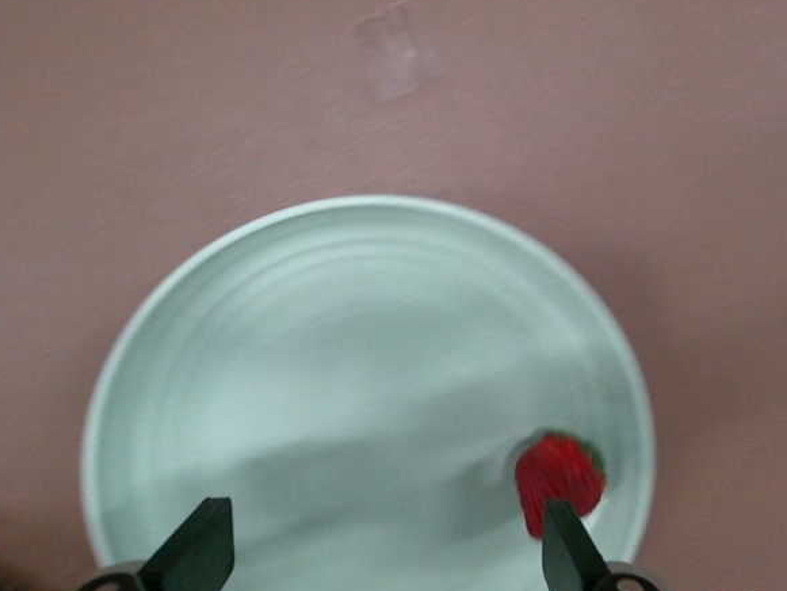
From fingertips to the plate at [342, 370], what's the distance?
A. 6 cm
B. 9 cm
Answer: A.
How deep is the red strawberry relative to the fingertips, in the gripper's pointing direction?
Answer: 3 cm
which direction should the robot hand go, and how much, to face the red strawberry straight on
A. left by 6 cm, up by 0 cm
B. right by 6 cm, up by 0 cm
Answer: B.
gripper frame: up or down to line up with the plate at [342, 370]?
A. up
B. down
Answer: A.
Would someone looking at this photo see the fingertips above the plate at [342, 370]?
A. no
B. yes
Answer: A.
